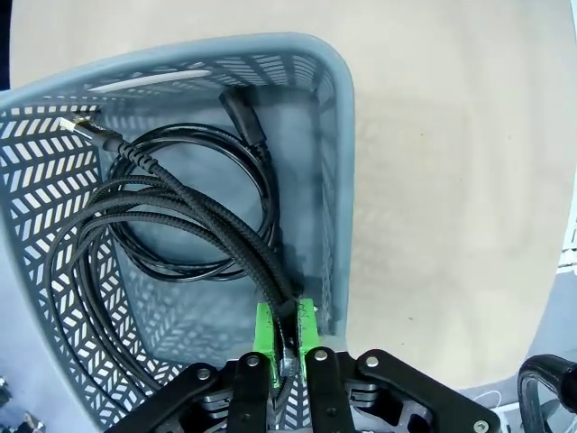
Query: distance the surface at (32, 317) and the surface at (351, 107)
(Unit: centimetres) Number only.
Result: 25.2
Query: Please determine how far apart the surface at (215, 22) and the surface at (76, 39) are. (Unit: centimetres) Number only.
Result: 14.1
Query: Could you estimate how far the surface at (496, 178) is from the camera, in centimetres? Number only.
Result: 24.6
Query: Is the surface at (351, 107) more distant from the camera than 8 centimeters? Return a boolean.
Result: True
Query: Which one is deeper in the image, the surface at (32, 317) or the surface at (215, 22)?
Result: surface at (215, 22)
